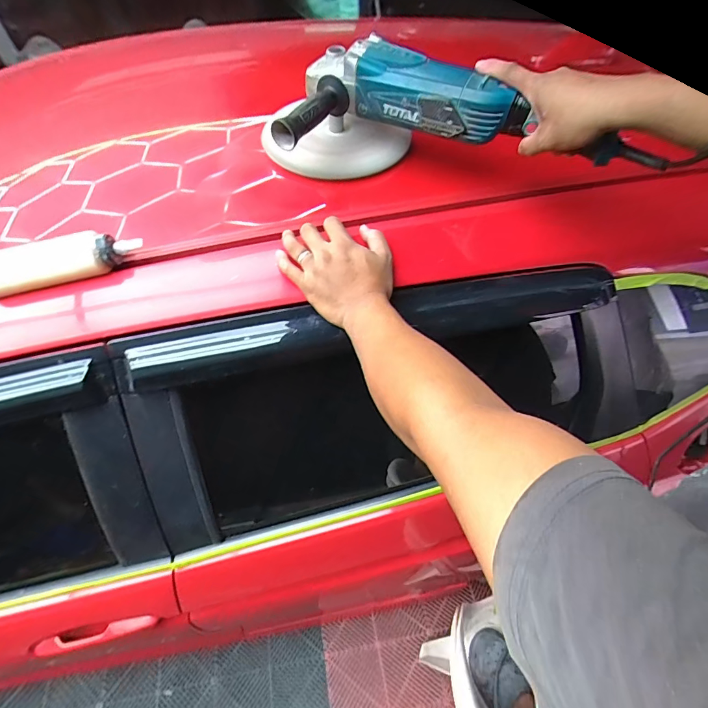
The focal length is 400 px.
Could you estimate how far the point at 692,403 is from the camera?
2.557ft

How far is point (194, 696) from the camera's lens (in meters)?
1.404

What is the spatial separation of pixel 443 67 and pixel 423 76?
32mm

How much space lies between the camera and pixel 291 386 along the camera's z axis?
585 millimetres

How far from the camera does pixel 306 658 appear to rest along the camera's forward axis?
146.0 cm

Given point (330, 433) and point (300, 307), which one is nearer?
point (300, 307)

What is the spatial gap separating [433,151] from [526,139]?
0.133 m

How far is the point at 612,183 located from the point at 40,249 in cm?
84.0

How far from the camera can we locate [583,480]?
0.674ft

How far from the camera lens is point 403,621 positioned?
152.1 cm

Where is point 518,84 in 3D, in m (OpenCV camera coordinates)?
(0.201, -0.329, 0.484)

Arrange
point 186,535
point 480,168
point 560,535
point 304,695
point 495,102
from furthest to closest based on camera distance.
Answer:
point 304,695, point 186,535, point 480,168, point 495,102, point 560,535

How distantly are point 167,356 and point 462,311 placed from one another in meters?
0.401

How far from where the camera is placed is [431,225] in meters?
0.576

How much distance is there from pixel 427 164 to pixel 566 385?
3.242 ft

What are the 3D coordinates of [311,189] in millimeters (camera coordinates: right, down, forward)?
(-68, -265, 638)

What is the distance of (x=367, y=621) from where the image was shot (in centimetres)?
151.0

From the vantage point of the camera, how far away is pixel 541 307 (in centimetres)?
58.9

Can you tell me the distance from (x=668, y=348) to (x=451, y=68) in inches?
61.28

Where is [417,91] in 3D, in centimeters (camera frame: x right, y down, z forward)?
(8.5, -34.7, 52.5)

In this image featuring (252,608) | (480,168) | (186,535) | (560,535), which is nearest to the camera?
(560,535)

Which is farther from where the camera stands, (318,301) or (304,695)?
(304,695)

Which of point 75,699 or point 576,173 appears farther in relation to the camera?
point 75,699
